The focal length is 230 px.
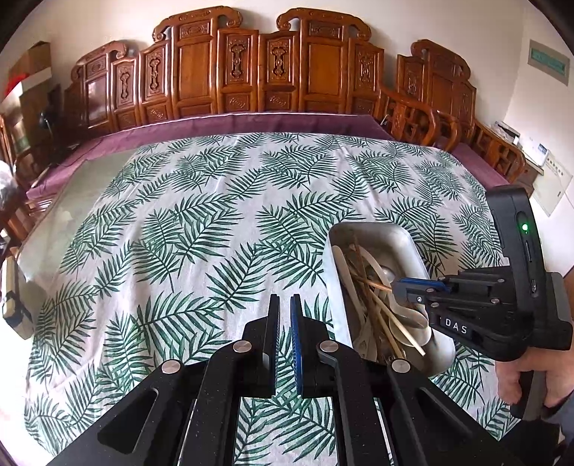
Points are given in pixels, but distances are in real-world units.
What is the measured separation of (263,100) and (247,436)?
4.332ft

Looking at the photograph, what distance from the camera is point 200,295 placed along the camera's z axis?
0.888 feet

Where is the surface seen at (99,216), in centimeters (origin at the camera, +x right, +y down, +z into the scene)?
(-39.3, -4.1, 36.6)

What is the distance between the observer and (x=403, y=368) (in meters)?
0.061

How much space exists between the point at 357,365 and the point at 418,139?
102.4cm

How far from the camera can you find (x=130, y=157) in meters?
0.536

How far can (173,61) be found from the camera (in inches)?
35.48

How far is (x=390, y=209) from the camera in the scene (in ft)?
1.343

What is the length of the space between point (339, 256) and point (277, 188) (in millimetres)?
216

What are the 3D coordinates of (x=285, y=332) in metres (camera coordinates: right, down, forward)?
(-0.001, 0.113, 0.246)

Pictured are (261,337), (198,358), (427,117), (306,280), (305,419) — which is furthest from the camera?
(427,117)

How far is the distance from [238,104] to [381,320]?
1.240 meters

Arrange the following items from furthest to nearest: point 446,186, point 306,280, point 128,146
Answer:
point 128,146, point 446,186, point 306,280

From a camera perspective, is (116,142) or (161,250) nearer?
(161,250)

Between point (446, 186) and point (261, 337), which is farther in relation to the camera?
point (446, 186)

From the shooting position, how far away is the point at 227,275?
29.4 cm

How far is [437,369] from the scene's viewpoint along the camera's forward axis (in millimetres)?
179

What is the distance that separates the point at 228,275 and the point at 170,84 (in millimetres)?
1262

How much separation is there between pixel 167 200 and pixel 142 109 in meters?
1.106

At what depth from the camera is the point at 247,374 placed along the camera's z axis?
6.9cm

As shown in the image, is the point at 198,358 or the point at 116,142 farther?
the point at 116,142

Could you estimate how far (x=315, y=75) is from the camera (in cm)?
103.3

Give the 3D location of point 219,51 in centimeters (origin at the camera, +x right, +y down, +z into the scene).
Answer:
(-35.4, -98.0, 90.9)
